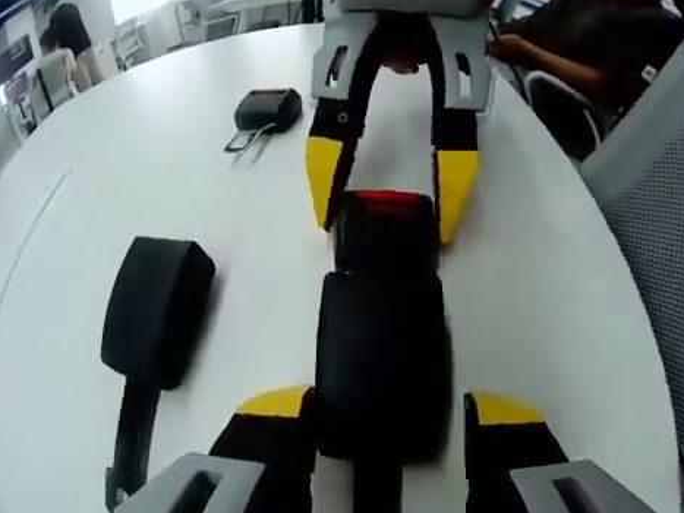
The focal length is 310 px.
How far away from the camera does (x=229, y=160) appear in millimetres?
228

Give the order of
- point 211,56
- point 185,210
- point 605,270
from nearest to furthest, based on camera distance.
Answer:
point 605,270 → point 185,210 → point 211,56

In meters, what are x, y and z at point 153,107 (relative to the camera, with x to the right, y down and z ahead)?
(-0.263, -0.192, 0.326)

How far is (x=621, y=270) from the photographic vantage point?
143 millimetres

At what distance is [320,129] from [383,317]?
100 mm

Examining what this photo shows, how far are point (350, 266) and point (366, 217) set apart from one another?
24mm

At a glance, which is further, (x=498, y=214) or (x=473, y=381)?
(x=498, y=214)

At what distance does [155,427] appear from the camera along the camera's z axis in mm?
118

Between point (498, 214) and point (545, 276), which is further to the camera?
point (498, 214)

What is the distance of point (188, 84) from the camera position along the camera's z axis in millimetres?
356

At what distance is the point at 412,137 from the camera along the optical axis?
228mm

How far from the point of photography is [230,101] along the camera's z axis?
29.5 centimetres

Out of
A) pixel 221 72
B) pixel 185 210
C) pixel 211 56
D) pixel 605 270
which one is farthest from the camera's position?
pixel 211 56

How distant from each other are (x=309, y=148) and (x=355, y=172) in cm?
5.9

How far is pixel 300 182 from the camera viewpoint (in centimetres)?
20.5

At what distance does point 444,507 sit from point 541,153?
0.263m

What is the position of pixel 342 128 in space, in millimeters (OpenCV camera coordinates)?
(-1, -66, 150)

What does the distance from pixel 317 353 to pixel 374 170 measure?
136mm

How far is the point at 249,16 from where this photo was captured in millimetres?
1569

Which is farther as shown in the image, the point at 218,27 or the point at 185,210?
the point at 218,27

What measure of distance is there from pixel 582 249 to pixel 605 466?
0.136 m

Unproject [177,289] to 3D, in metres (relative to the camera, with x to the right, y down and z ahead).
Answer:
(-0.078, 0.016, 0.132)

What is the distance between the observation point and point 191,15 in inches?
112.76
